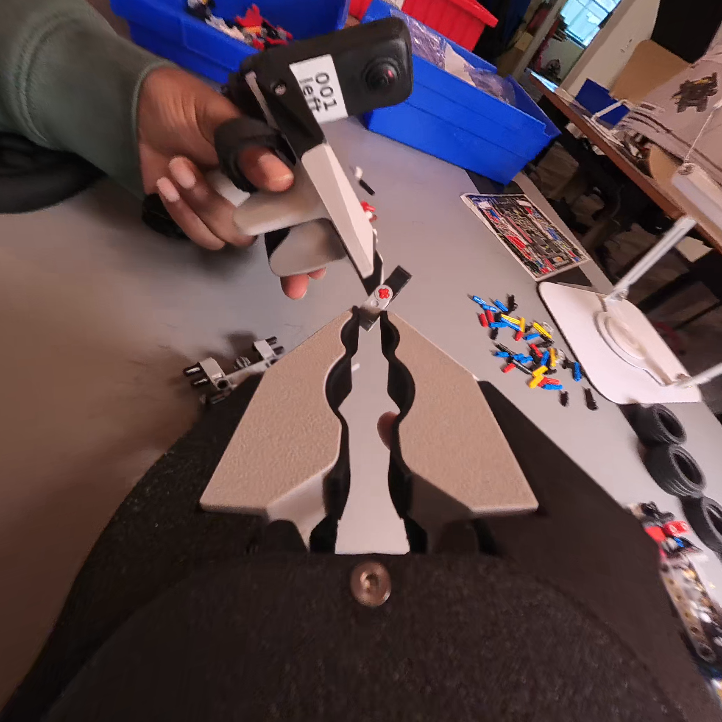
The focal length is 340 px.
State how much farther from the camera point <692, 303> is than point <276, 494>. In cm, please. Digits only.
155.8

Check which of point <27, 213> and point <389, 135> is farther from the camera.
point <389, 135>

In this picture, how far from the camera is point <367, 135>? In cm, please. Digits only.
45.9

